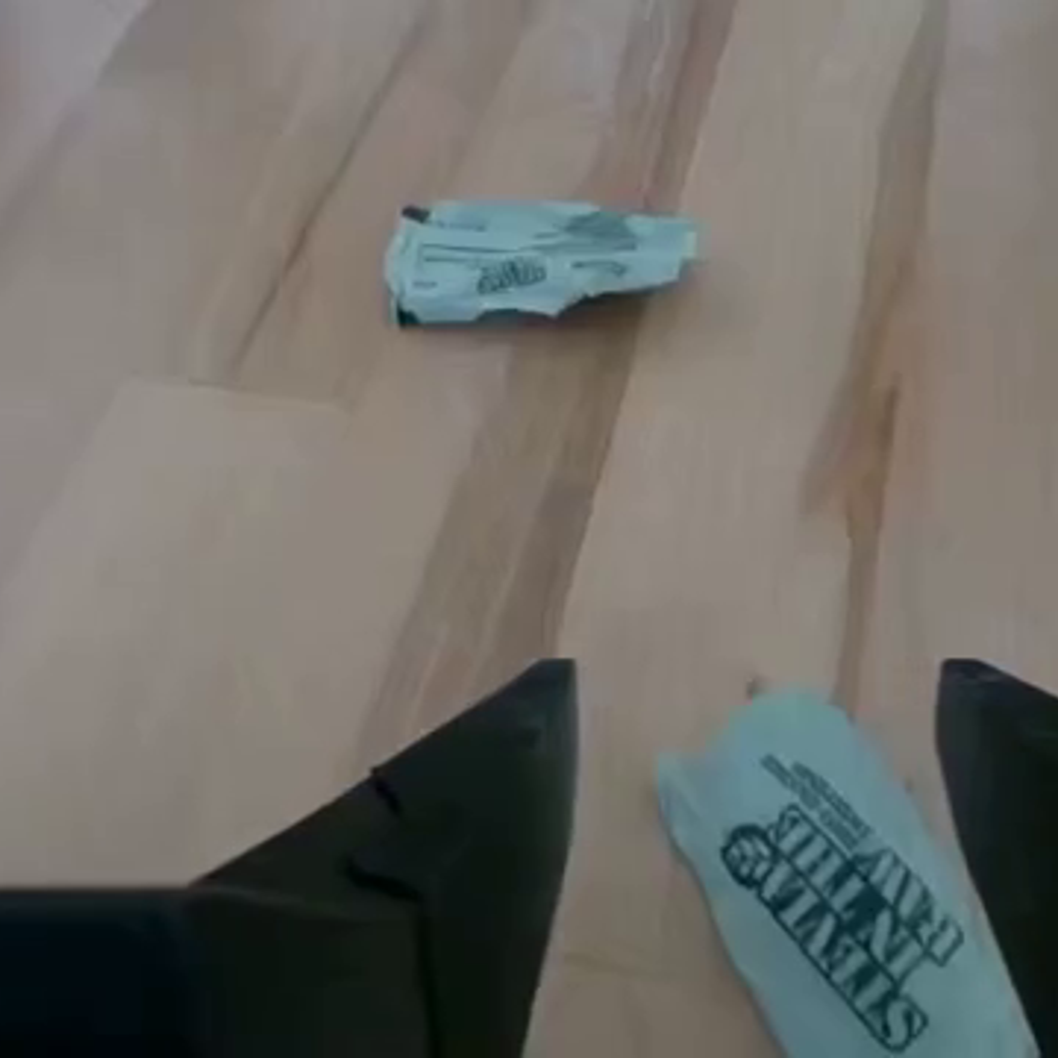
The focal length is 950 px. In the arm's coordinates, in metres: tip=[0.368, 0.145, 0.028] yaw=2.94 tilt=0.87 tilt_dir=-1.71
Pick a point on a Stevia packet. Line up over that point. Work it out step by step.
Stevia packet: pixel (844, 865)
Going straight down, the gripper lands at: (752, 757)
Gap right in the picture ≈ 0.011 m
Gap up in the picture ≈ -0.014 m
Picture right, in the arm's axes = (cos(yaw), sin(yaw)) = (cos(2.94), sin(2.94)) = (-0.980, 0.200)
Picture up, in the arm's axes = (-sin(yaw), cos(yaw)) = (-0.200, -0.980)
Move = gap right × picture right + gap up × picture up = 0.011 × (-0.980, 0.200) + (-0.014) × (-0.200, -0.980) = (-0.008, 0.016) m
New position = tip + move = (0.368, 0.145) + (-0.008, 0.016) = (0.360, 0.161) m
Distance to move = √((-0.008)² + 0.016²) = 0.018 m
Lined up before moving (within 0.02 m)? 0.018 < 0.02, so yes
